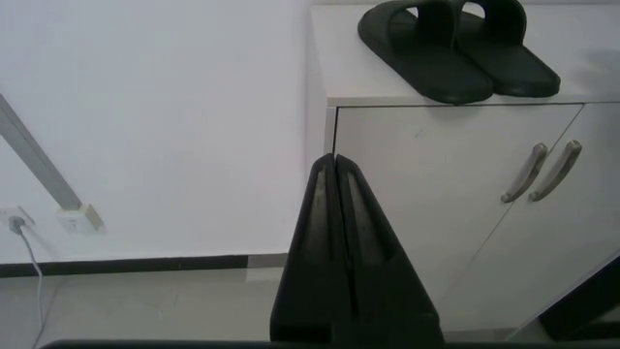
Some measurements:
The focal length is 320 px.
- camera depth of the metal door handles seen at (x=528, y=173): 11.3 inches.
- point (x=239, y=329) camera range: 26.1 inches.
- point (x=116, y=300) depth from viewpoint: 27.3 inches.
